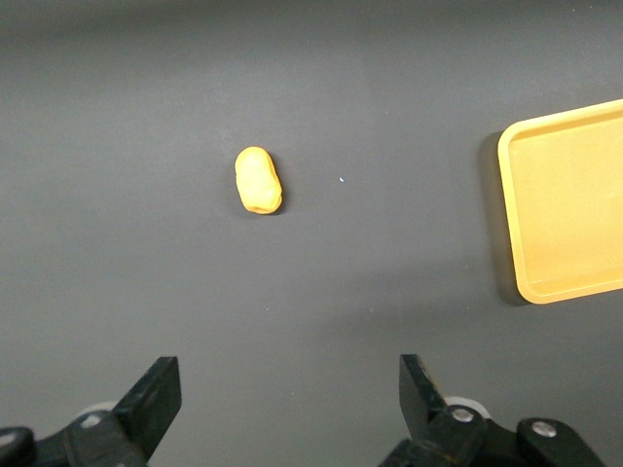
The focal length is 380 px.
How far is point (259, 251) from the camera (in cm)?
56.8
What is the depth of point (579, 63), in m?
0.523
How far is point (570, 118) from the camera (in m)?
0.511
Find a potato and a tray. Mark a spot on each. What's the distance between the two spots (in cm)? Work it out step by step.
Potato: at (257, 179), depth: about 50.5 cm
Tray: at (569, 199), depth: about 54.4 cm
Gap in the image plane: about 44.9 cm
Depth gap = 54.4 - 50.5 = 3.9 cm
Straight-line distance = sqrt(gap in the image plane^2 + depth gap^2) = sqrt(44.9^2 + 3.9^2) = 45.1 cm
